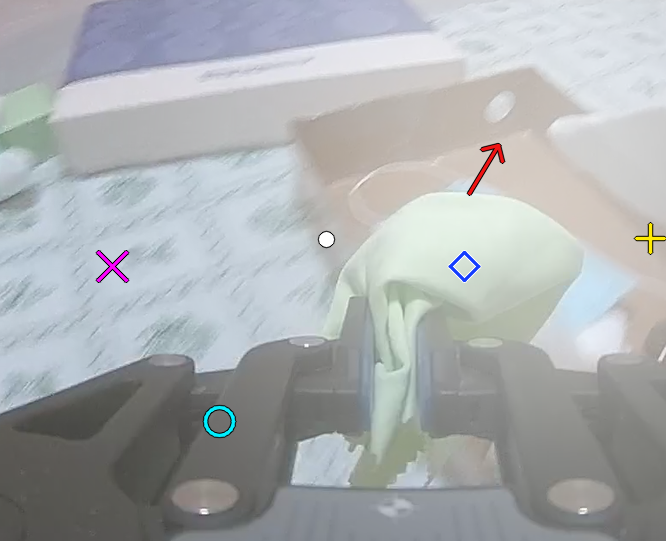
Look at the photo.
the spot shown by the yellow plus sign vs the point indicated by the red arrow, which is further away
the point indicated by the red arrow
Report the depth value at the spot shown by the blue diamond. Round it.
15 centimeters
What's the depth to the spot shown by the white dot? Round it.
43 centimeters
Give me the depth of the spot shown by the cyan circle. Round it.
8 centimeters
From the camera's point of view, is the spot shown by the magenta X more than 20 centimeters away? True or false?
true
